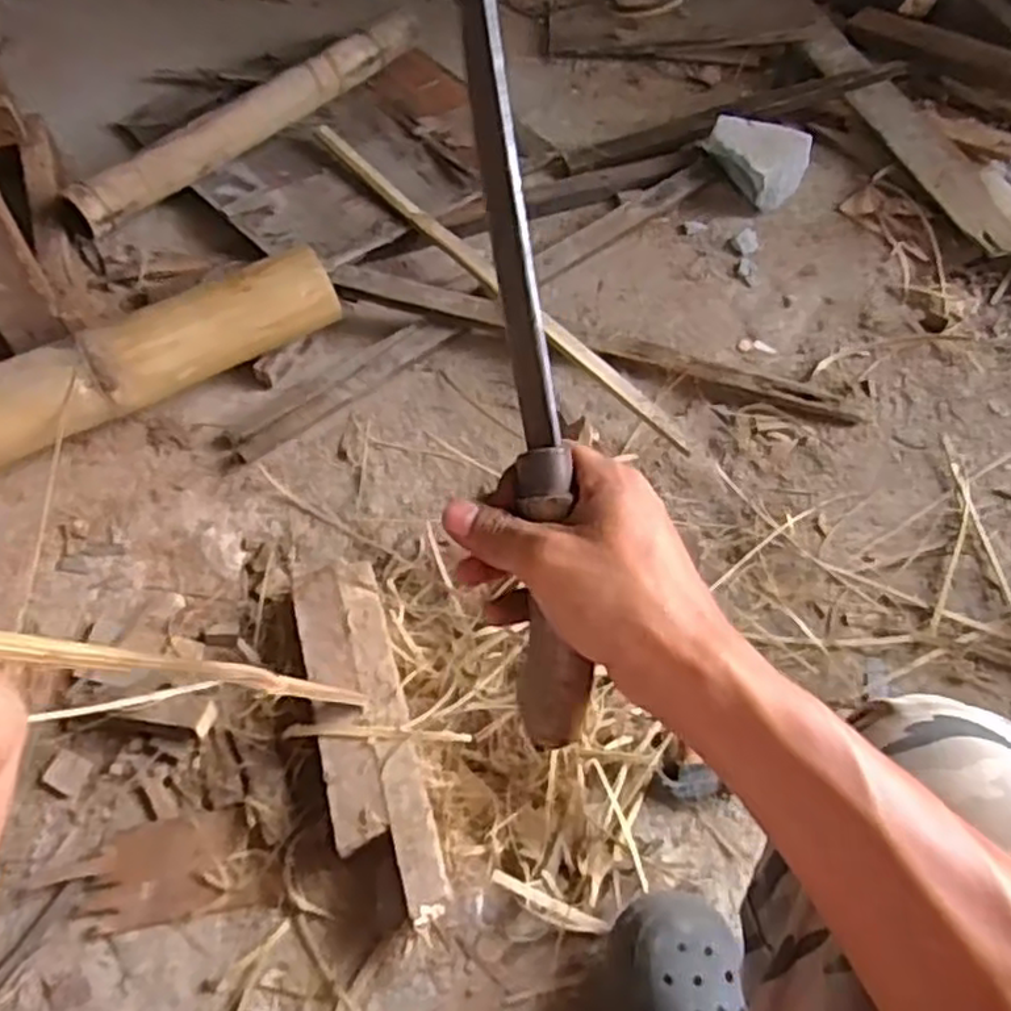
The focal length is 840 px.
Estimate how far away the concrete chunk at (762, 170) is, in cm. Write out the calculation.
Opposite edges: (720, 115), (796, 191)
True size ≈ 14.7 cm
Size in pixels = √((796 - 720)² + (191 - 115)²) = 107 px
Depth = focal length · true size / size in pixels = 840 · 14.7 / 107 = 115.4 cm
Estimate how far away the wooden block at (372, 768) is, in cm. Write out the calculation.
Opposite edges: (334, 564), (420, 927)
True size ≈ 33.3 cm
Size in pixels = √((420 - 334)² + (927 - 564)²) = 373 px
Depth = focal length · true size / size in pixels = 840 · 33.3 / 373 = 75.0 cm
